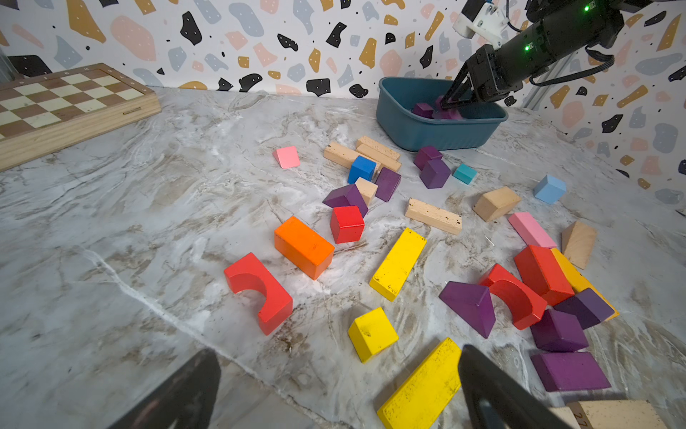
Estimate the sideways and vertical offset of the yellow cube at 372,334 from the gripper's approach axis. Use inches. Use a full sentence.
The in-plane displacement from the gripper axis to the yellow cube at 372,334 amounts to 1.0in to the right and 2.9in down.
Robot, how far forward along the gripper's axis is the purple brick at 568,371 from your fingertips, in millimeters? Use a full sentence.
The forward offset of the purple brick at 568,371 from the gripper's fingertips along the approach axis is 74mm.
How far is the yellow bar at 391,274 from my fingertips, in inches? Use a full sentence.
The distance from the fingertips to the yellow bar at 391,274 is 6.3in.
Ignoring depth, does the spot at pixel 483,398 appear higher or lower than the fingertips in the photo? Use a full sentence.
In the photo, the spot at pixel 483,398 appears lower than the fingertips.
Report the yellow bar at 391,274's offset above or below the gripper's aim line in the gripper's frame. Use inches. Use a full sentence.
For the arm to point straight at the yellow bar at 391,274, its up/down shift in the gripper frame is 2.7in down.
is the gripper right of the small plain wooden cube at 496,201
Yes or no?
no
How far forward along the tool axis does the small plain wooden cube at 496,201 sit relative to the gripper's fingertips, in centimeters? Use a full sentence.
Moving straight along its axis, the tool tip reaches the level of the small plain wooden cube at 496,201 after 25.1cm.
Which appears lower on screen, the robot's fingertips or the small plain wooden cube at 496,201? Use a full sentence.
The robot's fingertips are lower in the picture.
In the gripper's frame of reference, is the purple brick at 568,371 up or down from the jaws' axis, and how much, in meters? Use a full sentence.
In the end effector's frame, the vertical correction needed to align with the purple brick at 568,371 is 0.123m down.
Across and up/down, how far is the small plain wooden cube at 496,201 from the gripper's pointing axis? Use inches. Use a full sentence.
To center the small plain wooden cube at 496,201 on the tool axis, the gripper moves 8.7in to the right and 1.6in down.
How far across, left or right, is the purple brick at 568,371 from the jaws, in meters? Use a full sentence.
Laterally, the purple brick at 568,371 lies away from the gripper tips by 0.208m to the right.
